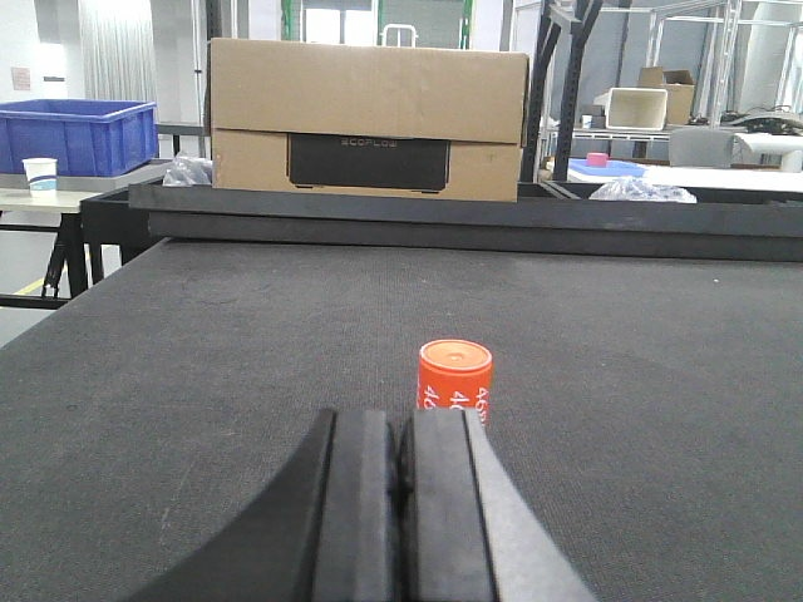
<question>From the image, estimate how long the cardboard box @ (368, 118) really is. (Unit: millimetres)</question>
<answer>~439 mm</answer>
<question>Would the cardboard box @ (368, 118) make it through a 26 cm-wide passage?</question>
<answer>Yes</answer>
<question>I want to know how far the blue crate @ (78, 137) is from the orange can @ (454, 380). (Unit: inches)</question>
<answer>~47.2 in</answer>
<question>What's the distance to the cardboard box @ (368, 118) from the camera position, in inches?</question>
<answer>~34.2 in</answer>
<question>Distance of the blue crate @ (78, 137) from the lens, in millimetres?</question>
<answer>~1292 mm</answer>
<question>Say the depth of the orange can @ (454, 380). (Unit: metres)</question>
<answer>~0.367 m</answer>
